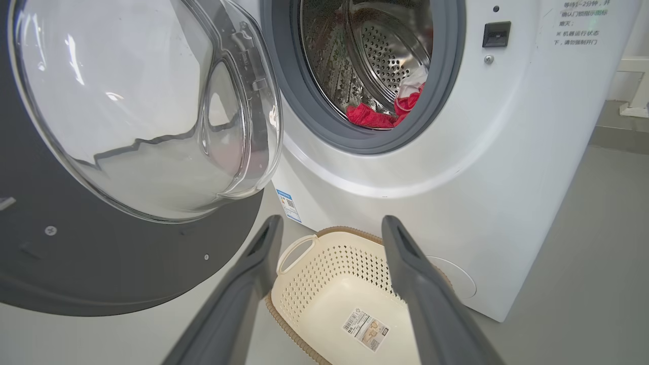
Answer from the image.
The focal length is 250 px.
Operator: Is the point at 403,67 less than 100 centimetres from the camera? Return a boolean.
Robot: True
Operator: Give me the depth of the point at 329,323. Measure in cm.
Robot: Somewhere near 53.1 centimetres.
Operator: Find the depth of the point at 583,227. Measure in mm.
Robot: 577 millimetres or so.
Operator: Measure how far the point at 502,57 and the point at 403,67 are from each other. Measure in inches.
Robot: Around 19.5 inches.
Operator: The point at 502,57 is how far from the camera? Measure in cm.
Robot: Estimated at 23.9 centimetres.
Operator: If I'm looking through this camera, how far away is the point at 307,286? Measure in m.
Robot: Looks like 0.555 metres.
